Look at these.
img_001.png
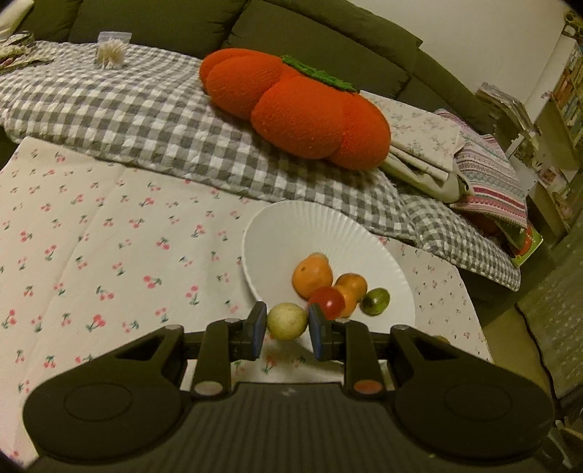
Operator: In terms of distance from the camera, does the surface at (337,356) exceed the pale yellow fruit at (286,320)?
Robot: Nope.
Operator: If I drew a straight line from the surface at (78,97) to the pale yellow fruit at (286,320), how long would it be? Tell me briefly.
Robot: 405 millimetres
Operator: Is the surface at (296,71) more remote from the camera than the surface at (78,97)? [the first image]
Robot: Yep.
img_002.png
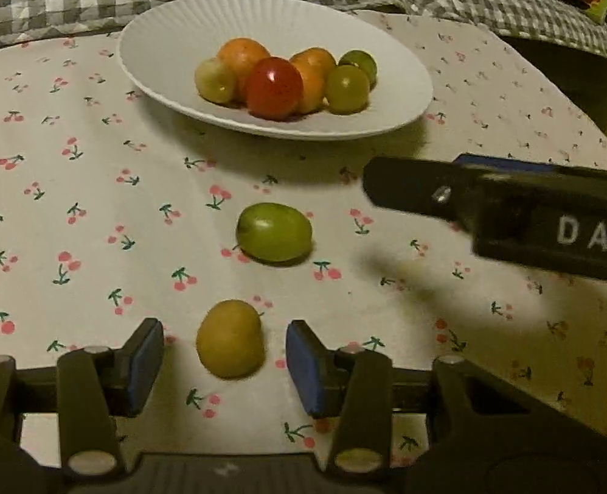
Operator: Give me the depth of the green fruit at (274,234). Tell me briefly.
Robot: Close to 200 millimetres.
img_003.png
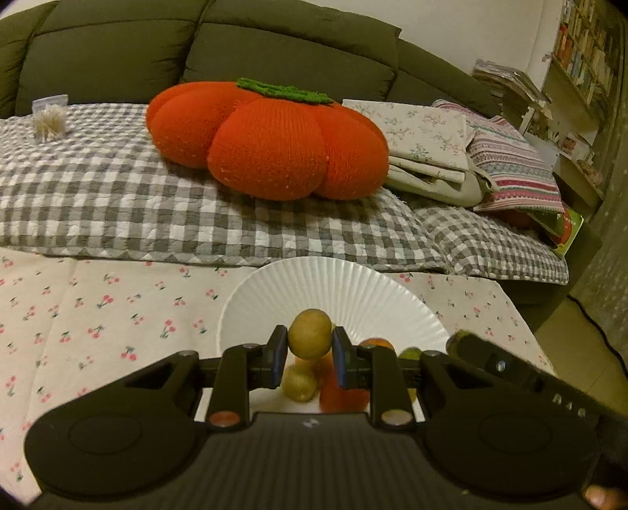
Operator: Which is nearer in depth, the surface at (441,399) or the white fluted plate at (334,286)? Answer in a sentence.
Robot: The surface at (441,399) is the nearer one.
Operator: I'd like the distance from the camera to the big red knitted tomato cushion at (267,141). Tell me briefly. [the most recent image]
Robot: 277 millimetres from the camera.
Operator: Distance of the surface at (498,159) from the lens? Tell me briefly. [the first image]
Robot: 609 millimetres, roughly.
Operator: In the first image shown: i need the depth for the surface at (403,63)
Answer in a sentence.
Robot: The surface at (403,63) sits about 698 millimetres away.
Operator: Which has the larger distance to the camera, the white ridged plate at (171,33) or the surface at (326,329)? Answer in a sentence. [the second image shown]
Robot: The white ridged plate at (171,33) is the farther one.
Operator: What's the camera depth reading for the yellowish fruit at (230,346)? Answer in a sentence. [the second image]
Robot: Its depth is about 159 millimetres.
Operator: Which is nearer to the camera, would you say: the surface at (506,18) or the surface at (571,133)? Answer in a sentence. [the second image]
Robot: It's the surface at (571,133).
